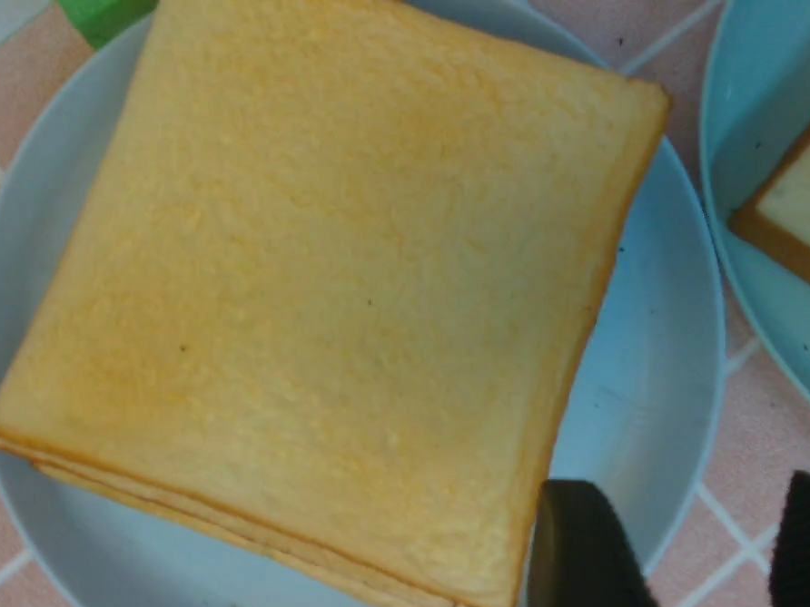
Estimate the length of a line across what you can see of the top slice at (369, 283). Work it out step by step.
Physical span ≈ 12.6 cm
Opposite edges: (90, 193), (581, 352)
Span in pixels = √((581 - 90)² + (352 - 193)²) = 516 px
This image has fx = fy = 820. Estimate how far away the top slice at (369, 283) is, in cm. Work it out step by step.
Depth = focal length · physical span / span in pixels = 820 · 12.6 / 516 = 20.0 cm
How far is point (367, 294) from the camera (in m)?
0.197
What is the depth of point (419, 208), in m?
0.200
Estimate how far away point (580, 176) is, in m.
0.198
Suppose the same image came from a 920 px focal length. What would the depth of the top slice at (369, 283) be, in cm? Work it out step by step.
Depth = focal length · physical span / span in pixels = 920 · 12.6 / 516 = 22.5 cm
